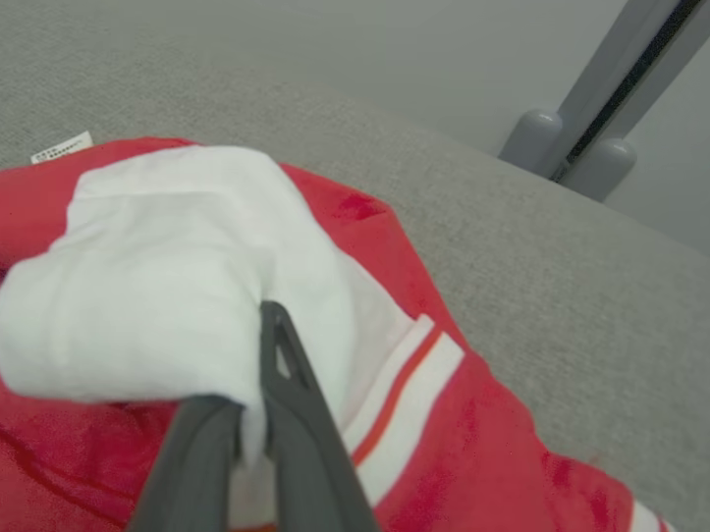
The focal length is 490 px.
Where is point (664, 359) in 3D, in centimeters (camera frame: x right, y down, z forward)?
(11.5, 3.6, 20.2)

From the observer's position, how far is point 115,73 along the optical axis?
0.816 ft

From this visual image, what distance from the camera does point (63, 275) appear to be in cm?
8.4

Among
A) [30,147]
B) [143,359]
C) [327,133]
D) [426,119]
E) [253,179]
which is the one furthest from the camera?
[426,119]

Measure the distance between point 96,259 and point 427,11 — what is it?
48.1cm

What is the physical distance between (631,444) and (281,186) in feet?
0.47

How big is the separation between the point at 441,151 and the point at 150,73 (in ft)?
0.54

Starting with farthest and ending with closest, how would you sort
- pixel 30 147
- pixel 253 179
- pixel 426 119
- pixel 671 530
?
1. pixel 426 119
2. pixel 30 147
3. pixel 671 530
4. pixel 253 179

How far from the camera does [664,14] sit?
16.76 inches

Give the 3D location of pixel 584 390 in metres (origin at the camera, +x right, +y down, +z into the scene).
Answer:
(0.079, 0.043, 0.182)

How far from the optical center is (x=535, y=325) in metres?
0.20

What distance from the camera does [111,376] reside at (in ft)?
0.26

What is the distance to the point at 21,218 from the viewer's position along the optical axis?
0.12 metres

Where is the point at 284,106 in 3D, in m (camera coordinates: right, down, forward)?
(-0.039, -0.087, 0.263)

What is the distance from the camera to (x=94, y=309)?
3.15 inches

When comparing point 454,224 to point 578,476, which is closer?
point 578,476

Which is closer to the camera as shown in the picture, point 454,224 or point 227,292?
point 227,292

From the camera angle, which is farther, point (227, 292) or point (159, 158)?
point (159, 158)

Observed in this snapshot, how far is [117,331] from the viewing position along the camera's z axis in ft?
0.26

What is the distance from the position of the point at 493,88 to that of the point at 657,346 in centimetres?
36.8

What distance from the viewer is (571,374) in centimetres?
18.5

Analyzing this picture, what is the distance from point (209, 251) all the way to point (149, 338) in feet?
0.07

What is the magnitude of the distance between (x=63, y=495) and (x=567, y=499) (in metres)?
0.13
